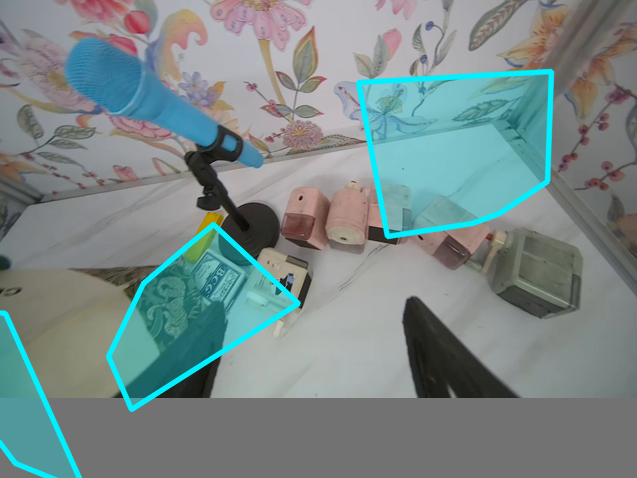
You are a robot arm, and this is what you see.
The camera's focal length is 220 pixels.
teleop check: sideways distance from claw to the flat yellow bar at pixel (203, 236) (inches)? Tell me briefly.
7.8 inches to the left.
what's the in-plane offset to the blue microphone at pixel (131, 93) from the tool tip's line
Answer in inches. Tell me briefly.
That's 5.5 inches to the left and 2.9 inches up.
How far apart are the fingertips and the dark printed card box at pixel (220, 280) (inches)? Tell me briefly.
I estimate 11.8 inches.
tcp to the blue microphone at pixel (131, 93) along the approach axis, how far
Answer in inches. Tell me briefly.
Still 4.7 inches.
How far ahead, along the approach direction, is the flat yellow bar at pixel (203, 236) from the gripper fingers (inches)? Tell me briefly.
Around 10.3 inches to go.
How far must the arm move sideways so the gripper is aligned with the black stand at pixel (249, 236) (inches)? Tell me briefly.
Around 4.2 inches to the left.
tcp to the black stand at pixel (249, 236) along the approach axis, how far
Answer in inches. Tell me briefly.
Around 9.6 inches forward.
